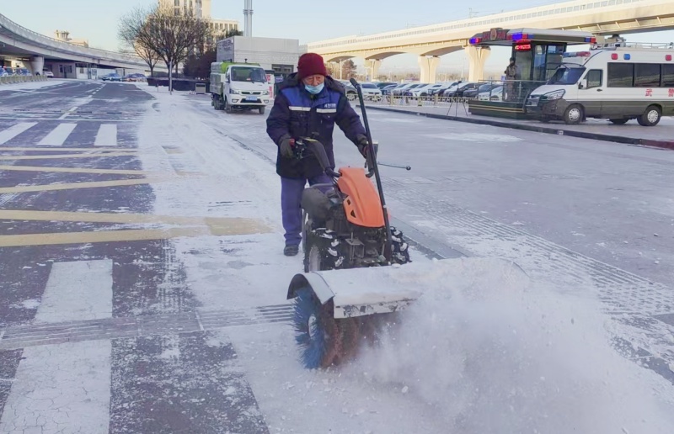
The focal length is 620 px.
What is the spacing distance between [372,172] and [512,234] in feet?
9.72

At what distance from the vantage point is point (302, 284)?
11.4 feet

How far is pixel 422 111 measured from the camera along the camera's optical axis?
30.3 metres

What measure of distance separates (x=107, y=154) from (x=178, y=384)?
9.53 meters

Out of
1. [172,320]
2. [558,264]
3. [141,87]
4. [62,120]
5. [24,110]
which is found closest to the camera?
[172,320]

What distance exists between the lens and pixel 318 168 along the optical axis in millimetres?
5223

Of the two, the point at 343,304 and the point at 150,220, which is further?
the point at 150,220

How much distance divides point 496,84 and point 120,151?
18436 mm

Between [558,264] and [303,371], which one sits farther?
[558,264]

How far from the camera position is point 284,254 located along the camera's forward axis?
548 centimetres

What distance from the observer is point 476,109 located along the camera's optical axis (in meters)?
27.5

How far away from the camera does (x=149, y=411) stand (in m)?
2.94

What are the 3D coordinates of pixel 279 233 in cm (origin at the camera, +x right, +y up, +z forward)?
(-58, -17, 625)

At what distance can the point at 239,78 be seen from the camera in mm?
25797

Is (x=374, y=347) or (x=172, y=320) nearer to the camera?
(x=374, y=347)

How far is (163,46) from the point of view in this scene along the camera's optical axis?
6419 centimetres

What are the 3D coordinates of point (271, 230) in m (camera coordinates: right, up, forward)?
(-0.67, -0.14, 6.34)

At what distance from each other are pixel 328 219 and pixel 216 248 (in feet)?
5.84

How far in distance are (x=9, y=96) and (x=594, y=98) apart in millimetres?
29098

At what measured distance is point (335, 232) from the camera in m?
4.15

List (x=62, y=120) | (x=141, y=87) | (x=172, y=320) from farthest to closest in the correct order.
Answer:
(x=141, y=87) > (x=62, y=120) > (x=172, y=320)

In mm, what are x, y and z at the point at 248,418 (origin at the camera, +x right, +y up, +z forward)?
(-414, -940, 2895)

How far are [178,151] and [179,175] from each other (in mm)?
2967
